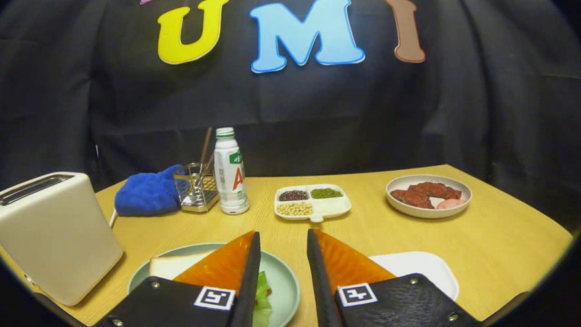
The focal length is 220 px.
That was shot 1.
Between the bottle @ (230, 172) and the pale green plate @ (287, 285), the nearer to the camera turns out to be the pale green plate.
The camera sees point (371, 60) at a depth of 0.618 m.
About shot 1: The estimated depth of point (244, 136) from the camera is 0.730 m.
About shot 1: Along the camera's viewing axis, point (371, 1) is 0.541 m out.
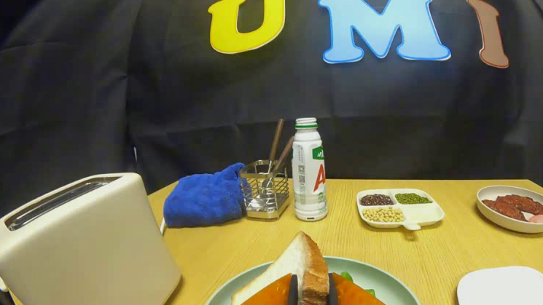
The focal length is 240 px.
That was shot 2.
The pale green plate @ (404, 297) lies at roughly 0.168 m from the camera.
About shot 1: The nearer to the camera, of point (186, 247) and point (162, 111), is point (186, 247).
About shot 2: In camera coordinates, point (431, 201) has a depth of 0.421 m.
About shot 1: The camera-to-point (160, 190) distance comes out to 0.465 m.
